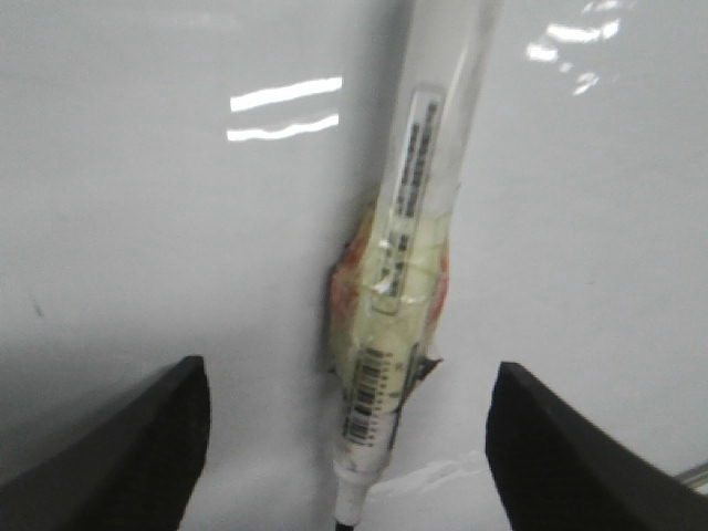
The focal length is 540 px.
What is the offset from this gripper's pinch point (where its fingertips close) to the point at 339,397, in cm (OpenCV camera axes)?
(-0.4, 0.8, 2.9)

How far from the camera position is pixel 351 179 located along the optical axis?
0.123 m

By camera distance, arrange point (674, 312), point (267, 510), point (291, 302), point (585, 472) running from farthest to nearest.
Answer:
1. point (674, 312)
2. point (267, 510)
3. point (291, 302)
4. point (585, 472)

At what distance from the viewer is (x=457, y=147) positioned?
101 mm

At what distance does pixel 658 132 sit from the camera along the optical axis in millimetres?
145

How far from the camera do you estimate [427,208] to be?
0.103 m

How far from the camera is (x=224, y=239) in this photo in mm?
120

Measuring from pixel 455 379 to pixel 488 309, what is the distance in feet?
0.075

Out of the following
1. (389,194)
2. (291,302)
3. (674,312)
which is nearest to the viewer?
(389,194)

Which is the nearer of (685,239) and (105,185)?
(105,185)

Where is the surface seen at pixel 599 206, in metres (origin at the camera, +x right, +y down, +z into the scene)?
(0.066, -0.010, 0.149)

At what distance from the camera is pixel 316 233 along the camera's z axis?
0.413 ft

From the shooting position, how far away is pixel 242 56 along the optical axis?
107 millimetres

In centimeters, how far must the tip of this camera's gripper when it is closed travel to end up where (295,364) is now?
2.6

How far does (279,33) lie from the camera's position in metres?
0.108

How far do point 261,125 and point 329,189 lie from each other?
0.068ft

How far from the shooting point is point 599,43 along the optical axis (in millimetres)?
130

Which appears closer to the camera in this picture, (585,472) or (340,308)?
(585,472)

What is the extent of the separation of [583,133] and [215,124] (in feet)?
0.296

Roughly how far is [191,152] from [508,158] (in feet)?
0.245

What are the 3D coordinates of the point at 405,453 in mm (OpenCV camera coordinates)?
(15, 61, 160)

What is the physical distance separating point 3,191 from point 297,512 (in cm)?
11.2

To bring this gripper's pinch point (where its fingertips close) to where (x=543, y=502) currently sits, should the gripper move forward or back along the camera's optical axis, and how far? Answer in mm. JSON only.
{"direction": "back", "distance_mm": 26}

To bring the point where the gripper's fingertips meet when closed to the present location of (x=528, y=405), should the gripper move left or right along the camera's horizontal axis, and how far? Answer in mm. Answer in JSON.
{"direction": "right", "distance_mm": 31}

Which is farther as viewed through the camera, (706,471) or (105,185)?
(706,471)

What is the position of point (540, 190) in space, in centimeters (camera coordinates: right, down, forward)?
(4.8, -1.4, 14.1)

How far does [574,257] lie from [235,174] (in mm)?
96
